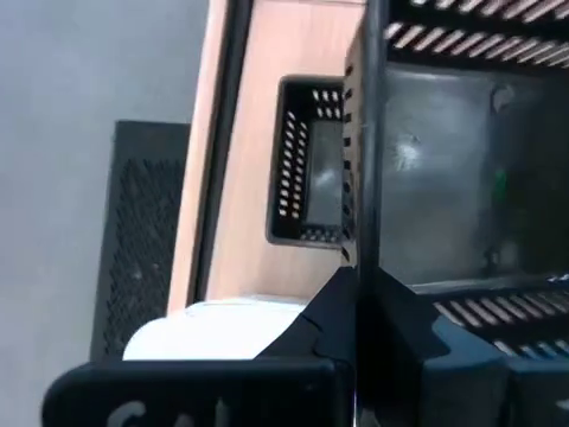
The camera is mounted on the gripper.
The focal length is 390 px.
measured depth of the spot at 480,126 (m) = 0.15
measured depth of the spot at 343,324 (m) = 0.07
measured depth of the spot at 136,26 (m) = 1.37
measured depth of the spot at 93,209 (m) = 1.37
measured depth of the spot at 257,405 (m) = 0.04
measured depth of the spot at 44,193 (m) = 1.41
camera depth of the spot at 365,206 (m) = 0.09
